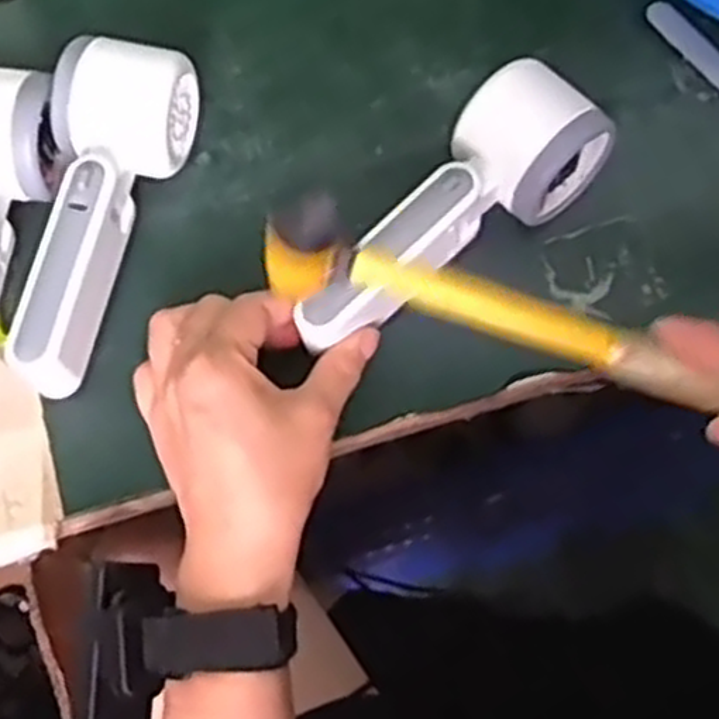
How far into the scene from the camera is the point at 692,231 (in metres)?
0.48

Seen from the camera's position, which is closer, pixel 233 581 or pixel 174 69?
pixel 233 581

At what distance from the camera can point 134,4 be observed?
0.54m

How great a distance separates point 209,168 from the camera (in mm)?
498

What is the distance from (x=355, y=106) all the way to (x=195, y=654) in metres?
0.28

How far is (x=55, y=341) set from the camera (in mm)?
428

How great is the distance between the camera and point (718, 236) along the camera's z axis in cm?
47.8

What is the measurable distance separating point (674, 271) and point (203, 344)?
224 millimetres

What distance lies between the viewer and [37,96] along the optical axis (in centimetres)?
45.8

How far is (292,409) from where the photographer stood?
15.82 inches

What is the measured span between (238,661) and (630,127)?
0.32 m

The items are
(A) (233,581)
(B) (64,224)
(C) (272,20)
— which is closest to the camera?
(A) (233,581)

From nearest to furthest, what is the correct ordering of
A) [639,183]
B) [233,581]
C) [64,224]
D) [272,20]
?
1. [233,581]
2. [64,224]
3. [639,183]
4. [272,20]

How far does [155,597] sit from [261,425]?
0.09 m

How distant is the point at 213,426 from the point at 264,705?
109 millimetres

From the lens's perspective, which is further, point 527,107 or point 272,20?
point 272,20

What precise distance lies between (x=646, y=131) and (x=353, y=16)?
6.52 inches

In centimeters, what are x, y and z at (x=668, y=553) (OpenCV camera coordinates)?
(34.4, 21.6, 111.2)

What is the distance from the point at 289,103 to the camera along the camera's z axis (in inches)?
20.35

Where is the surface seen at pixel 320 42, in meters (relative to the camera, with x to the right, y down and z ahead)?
(-0.020, -0.167, 0.532)

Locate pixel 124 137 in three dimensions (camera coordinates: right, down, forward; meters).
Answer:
(-0.108, -0.102, 0.465)

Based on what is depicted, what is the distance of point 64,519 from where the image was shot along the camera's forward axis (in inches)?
17.17

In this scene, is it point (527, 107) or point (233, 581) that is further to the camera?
point (527, 107)
